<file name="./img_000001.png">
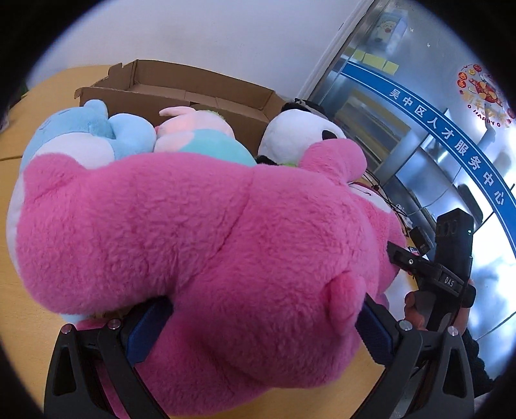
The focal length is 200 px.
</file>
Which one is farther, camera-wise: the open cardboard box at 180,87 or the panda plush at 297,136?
I think the open cardboard box.

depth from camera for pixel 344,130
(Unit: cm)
It's about 84.6cm away.

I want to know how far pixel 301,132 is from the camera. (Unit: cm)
The camera is 22.3cm from pixel 301,132.

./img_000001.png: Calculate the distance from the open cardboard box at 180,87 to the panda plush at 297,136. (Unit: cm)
42.5cm or so.

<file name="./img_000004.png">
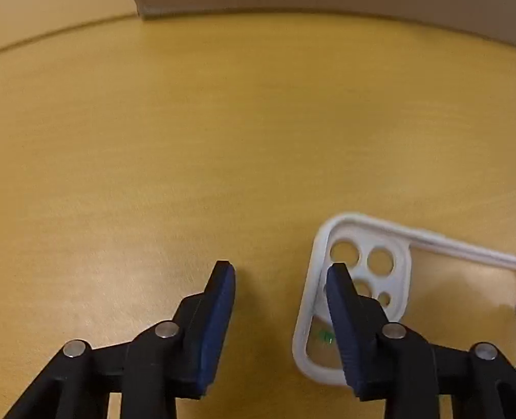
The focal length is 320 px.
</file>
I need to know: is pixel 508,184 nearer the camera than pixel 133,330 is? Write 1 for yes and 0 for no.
0

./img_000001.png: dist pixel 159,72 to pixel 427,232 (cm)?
It comes to 97.0cm.

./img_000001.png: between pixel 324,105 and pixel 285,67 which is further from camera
Pixel 324,105, by depth.

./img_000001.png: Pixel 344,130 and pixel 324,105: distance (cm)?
Approximately 22.9cm.

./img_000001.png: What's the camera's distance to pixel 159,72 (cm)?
That's 36.8cm.

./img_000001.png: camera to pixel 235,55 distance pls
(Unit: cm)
It's 67.9cm away.

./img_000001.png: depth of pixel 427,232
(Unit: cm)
Depth: 51.4cm.

